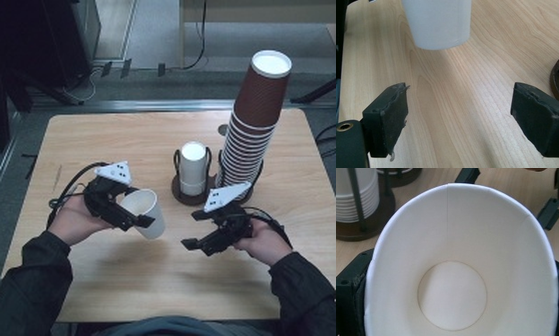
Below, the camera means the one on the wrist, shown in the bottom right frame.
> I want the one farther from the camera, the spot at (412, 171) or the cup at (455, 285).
the spot at (412, 171)
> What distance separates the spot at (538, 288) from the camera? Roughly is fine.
0.08m
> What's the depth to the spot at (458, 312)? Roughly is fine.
0.13m
